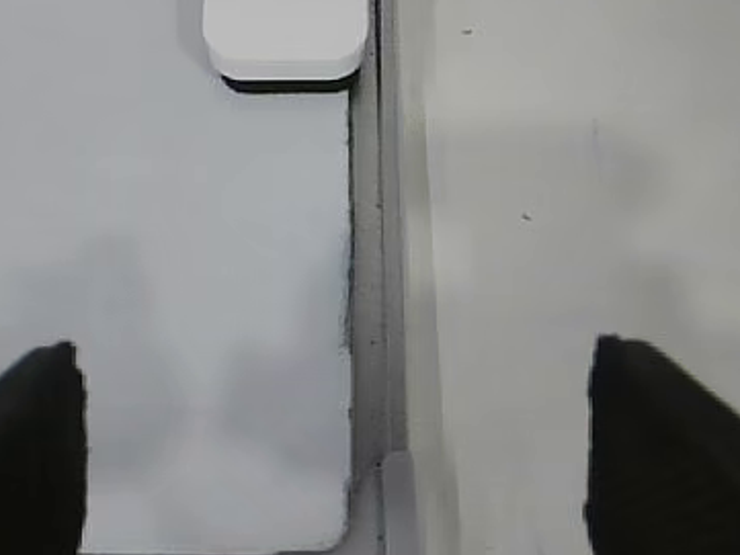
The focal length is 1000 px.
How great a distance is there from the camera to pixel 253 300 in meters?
0.327

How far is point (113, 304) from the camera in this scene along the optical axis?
0.328 meters

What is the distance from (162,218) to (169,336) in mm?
47

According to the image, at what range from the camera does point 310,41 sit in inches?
14.42

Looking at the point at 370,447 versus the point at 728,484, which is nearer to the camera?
the point at 728,484

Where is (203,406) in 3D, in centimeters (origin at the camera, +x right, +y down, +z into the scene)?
(-5.0, 3.9, 30.7)

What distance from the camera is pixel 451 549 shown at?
299 millimetres

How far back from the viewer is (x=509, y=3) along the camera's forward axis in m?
0.416

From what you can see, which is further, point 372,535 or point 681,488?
point 372,535

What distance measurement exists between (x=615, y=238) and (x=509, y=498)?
0.104 metres

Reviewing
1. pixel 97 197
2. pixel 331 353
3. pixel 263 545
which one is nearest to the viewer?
pixel 263 545

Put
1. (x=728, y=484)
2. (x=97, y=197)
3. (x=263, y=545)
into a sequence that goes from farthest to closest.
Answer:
(x=97, y=197) → (x=263, y=545) → (x=728, y=484)

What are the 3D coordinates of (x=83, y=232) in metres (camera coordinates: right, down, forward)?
(-0.098, -0.015, 0.342)

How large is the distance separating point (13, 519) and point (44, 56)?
319mm

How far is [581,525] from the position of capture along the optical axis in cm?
30.5

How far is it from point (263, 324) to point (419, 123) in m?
0.108

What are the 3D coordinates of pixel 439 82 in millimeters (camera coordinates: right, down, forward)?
(27, -77, 391)

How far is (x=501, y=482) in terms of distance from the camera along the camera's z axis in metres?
0.310

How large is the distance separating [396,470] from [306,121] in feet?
0.457

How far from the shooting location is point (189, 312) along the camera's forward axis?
0.326 meters

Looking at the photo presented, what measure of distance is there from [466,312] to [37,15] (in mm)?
210

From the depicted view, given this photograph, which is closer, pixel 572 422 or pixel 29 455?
pixel 29 455

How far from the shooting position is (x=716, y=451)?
0.093 meters
